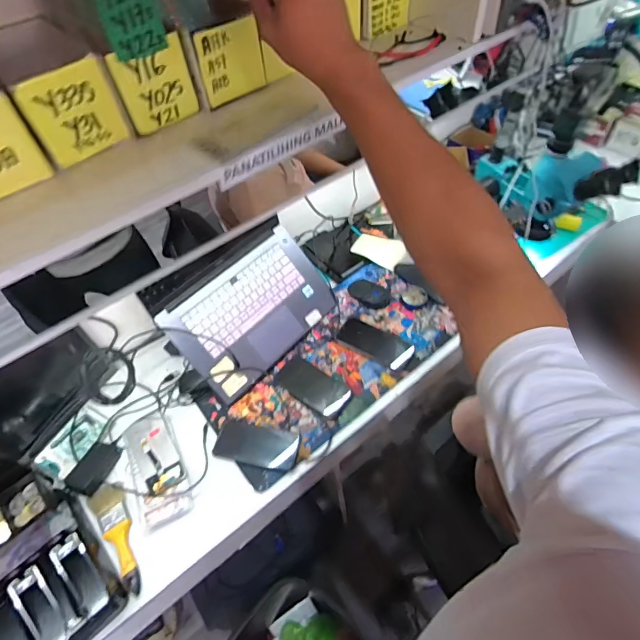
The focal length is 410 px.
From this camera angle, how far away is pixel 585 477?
0.699ft

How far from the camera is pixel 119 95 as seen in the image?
18.59 inches

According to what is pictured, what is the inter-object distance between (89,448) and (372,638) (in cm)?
97.6

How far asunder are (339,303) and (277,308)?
161 millimetres

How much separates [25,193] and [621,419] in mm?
590

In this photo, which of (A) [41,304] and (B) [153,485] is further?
(A) [41,304]

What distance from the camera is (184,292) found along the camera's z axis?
83.2 centimetres

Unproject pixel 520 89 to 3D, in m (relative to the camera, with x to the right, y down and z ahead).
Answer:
(0.441, -0.507, 0.910)

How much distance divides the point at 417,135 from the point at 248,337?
0.594m

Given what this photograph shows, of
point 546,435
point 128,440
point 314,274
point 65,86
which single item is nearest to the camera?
point 546,435

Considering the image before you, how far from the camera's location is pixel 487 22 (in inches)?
22.84

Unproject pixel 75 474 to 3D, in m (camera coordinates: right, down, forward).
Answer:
(-0.460, 0.290, 0.779)

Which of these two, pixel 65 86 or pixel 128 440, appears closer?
pixel 65 86

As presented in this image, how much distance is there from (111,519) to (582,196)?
1047 millimetres

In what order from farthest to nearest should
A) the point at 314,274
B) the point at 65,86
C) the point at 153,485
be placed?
1. the point at 314,274
2. the point at 153,485
3. the point at 65,86

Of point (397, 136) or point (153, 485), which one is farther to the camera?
point (153, 485)

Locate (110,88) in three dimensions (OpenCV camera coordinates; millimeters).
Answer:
(-234, -259, 464)

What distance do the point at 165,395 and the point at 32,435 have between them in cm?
26.5

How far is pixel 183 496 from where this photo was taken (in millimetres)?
750

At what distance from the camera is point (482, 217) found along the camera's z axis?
33.9 cm

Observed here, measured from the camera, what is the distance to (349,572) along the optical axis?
129.4cm

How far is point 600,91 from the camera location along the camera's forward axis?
1173 mm

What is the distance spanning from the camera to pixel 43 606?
659 millimetres
